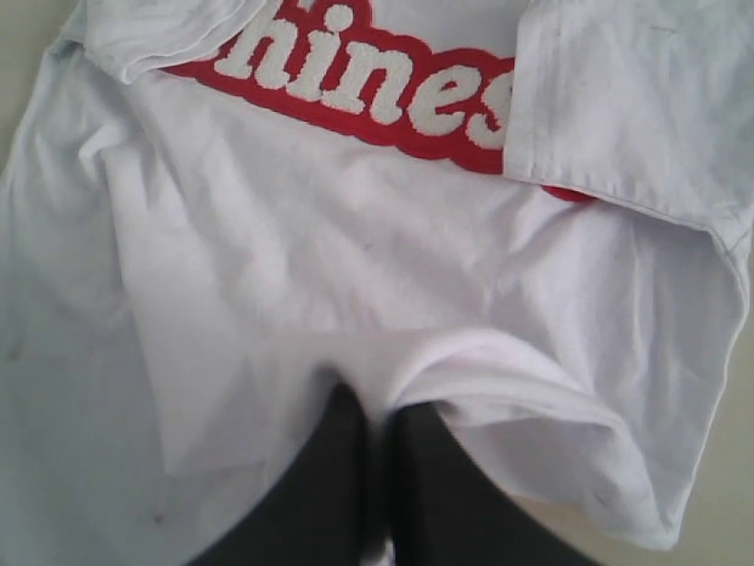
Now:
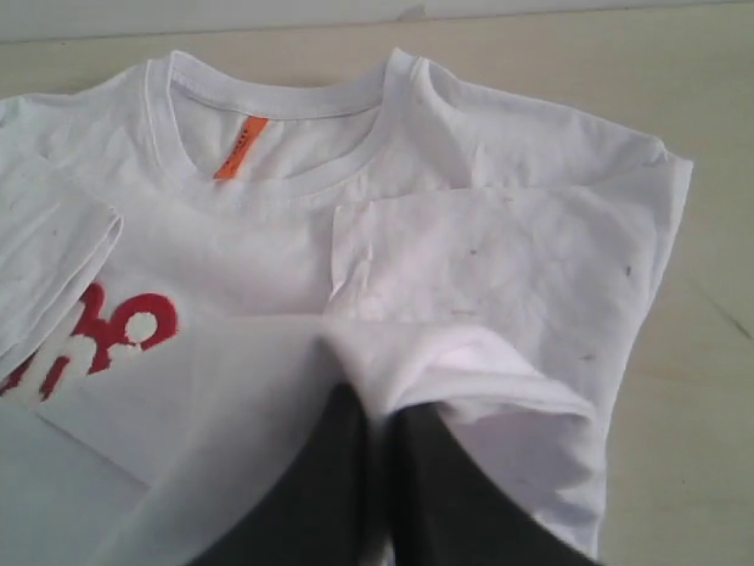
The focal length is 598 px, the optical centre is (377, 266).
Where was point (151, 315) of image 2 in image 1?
[348, 8]
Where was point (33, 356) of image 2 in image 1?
[240, 33]
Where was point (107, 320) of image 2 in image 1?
[307, 9]
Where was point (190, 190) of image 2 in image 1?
out of view
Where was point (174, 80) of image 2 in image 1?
out of view
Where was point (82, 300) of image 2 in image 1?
out of view
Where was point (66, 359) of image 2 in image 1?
[270, 40]
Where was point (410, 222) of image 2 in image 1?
out of view
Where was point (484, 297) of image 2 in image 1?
[688, 18]
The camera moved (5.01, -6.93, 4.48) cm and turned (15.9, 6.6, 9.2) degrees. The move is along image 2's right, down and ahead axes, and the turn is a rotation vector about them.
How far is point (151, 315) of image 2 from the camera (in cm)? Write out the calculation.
Same point in image 1: (348, 8)
Lens distortion: small
With the camera's turn undone = (348, 8) rotated by (-15.9, -6.6, -9.2) degrees = (257, 198)
Disparity in y = 198 - 315 = -117 px
Pixels from centre = 198 - 266 = -68 px
Depth = (focal length * move down - pixels from centre * move ahead) / disparity = (598 * (-6.93) - (-68) * 4.48) / (-117) = (-4144.14 - (-304.64)) / (-117) = -3839.5 / (-117) = 32.8 cm
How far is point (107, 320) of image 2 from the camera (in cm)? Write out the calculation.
Same point in image 1: (307, 9)
Lens distortion: small
With the camera's turn undone = (307, 9) rotated by (-15.9, -6.6, -9.2) degrees = (218, 204)
Disparity in y = 204 - 320 = -116 px
Pixels from centre = 204 - 266 = -62 px
Depth = (focal length * move down - pixels from centre * move ahead) / disparity = (598 * (-6.93) - (-62) * 4.48) / (-116) = (-4144.14 - (-277.76)) / (-116) = -3866.38 / (-116) = 33.3 cm
